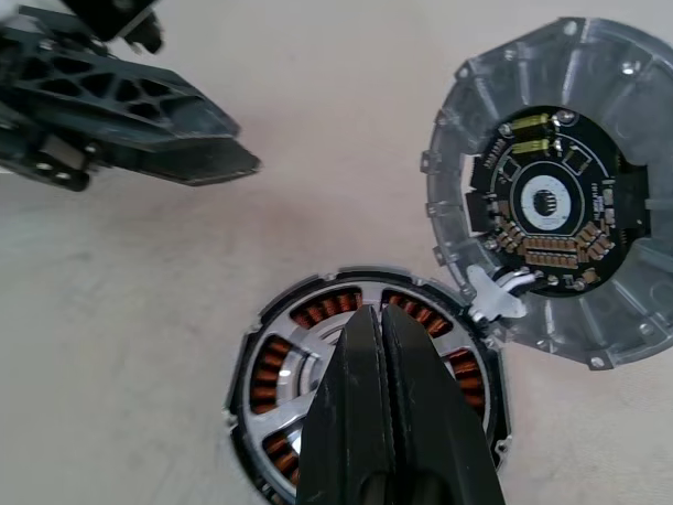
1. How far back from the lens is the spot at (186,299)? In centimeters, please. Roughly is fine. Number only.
19
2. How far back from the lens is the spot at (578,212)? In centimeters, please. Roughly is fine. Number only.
11
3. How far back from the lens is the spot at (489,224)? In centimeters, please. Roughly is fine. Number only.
14
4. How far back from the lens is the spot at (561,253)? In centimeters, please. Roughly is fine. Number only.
12
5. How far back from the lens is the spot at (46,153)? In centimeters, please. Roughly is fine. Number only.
14
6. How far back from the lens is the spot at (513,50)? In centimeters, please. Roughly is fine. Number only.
11
